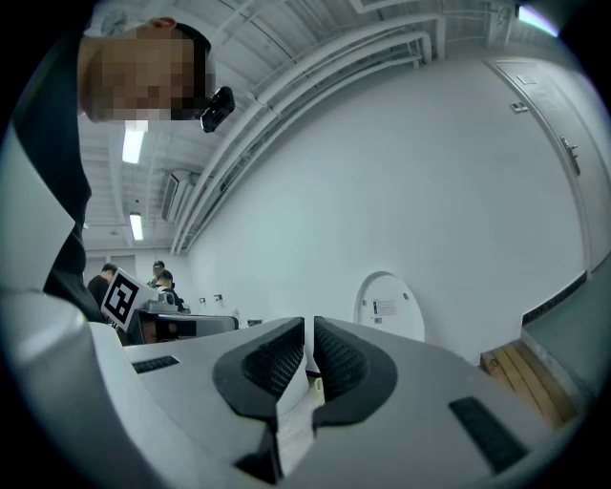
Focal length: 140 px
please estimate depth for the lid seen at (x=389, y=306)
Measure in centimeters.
approx. 79.6 cm
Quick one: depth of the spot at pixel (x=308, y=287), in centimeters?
approx. 124.7 cm
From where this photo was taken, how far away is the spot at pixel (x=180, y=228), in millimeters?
approx. 2375 mm
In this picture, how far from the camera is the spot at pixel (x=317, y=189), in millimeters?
approx. 1187 mm
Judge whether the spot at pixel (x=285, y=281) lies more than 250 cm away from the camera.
nope
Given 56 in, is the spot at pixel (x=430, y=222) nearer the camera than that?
yep
